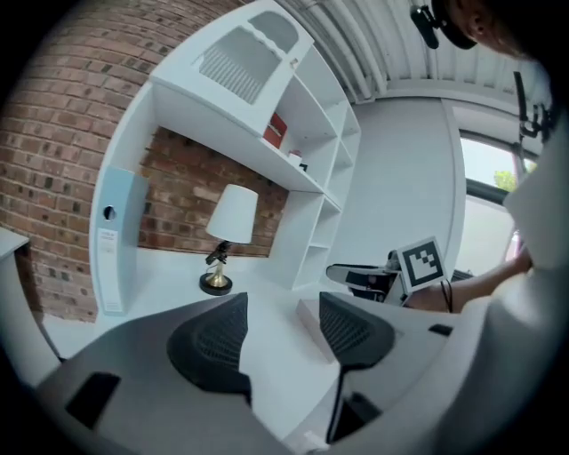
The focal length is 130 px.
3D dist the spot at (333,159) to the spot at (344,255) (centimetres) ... 57.2
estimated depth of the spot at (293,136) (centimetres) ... 69.0
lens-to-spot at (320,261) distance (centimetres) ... 84.4
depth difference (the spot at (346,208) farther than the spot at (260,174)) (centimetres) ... 16.7
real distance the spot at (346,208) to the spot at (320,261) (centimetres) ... 40.3
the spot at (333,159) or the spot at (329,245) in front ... spot at (333,159)
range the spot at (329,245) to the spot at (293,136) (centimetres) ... 70.3
